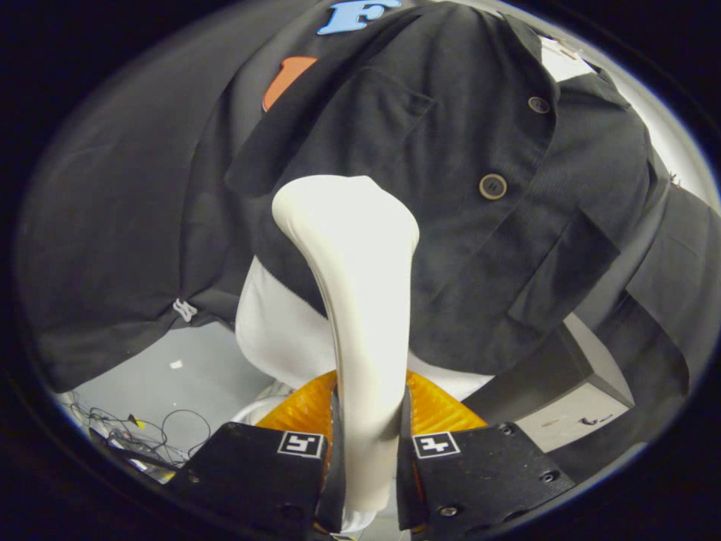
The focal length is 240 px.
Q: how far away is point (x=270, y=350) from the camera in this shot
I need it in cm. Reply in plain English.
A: Point (x=270, y=350) is at a depth of 24.7 centimeters.
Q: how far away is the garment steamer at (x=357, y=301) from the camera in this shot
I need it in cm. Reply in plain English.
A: The garment steamer at (x=357, y=301) is at a depth of 11.5 centimeters.
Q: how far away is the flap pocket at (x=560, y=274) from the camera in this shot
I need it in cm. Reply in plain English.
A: The flap pocket at (x=560, y=274) is at a depth of 17.2 centimeters.
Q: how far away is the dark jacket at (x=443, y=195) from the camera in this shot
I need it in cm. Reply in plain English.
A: The dark jacket at (x=443, y=195) is at a depth of 16.0 centimeters.
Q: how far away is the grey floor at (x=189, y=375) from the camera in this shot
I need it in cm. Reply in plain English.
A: The grey floor at (x=189, y=375) is at a depth of 72.7 centimeters.
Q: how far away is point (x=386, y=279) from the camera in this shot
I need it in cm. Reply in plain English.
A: Point (x=386, y=279) is at a depth of 12.0 centimeters.
